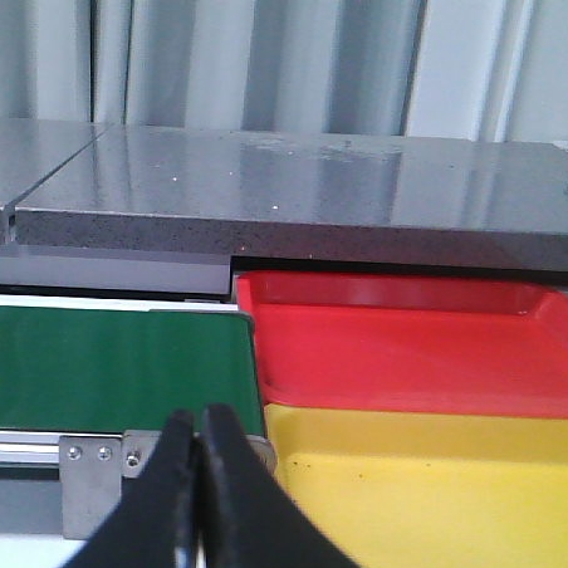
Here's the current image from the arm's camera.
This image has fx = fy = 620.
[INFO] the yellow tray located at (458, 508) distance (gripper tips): 0.321 m
